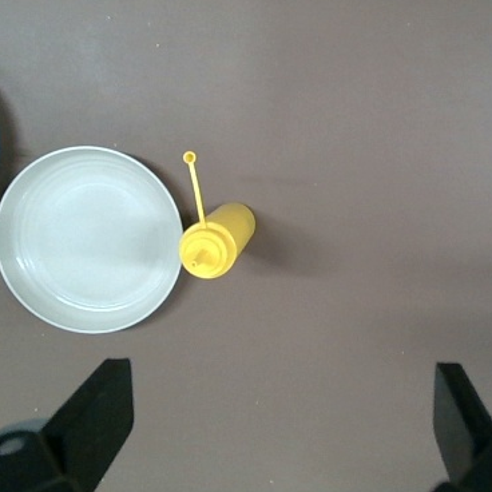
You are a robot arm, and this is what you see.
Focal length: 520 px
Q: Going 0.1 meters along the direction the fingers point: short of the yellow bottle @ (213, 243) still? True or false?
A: True.
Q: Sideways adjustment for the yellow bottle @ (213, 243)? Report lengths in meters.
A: For the yellow bottle @ (213, 243): 0.074 meters left.
